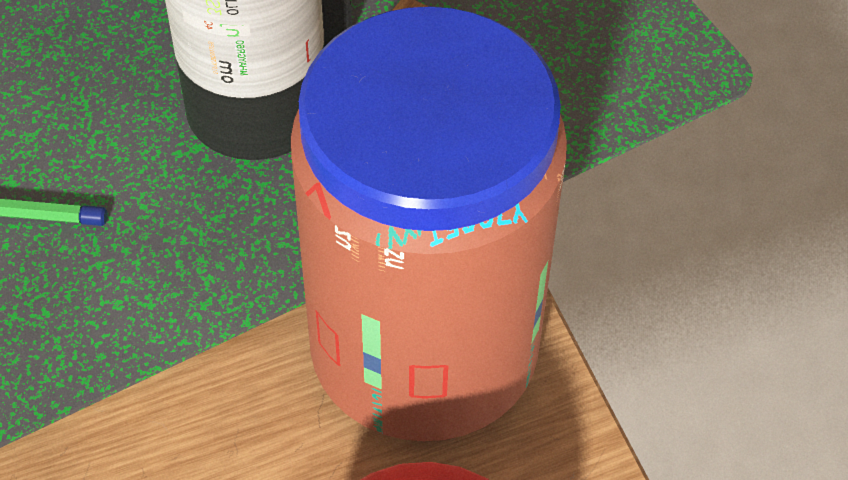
What's the length of the vector from pixel (392, 13) to the jar at (427, 218)?
(a) 76 mm
(b) 40 mm
-> (a) 76 mm
What is the distance between pixel (661, 293) and pixel (497, 278), measured point to point?
(a) 1176 mm
(b) 592 mm
-> (a) 1176 mm
If you measured from the camera, would pixel (661, 100) or the jar at (427, 218) be closer?
(a) the jar at (427, 218)
(b) pixel (661, 100)
-> (a) the jar at (427, 218)
Distance from pixel (661, 100) to pixel (409, 453)?
(a) 197 mm
(b) 94 mm
-> (a) 197 mm
How much is the distance from pixel (497, 149) to pixel (356, 302)?
(a) 114 mm
(b) 74 mm
-> (b) 74 mm
camera to pixel (497, 149) distance pls
(a) 459 mm
(b) 216 mm
-> (a) 459 mm
Range to pixel (392, 13)?
(a) 335 mm
(b) 229 mm
(c) 157 mm
(d) 489 mm
-> (d) 489 mm
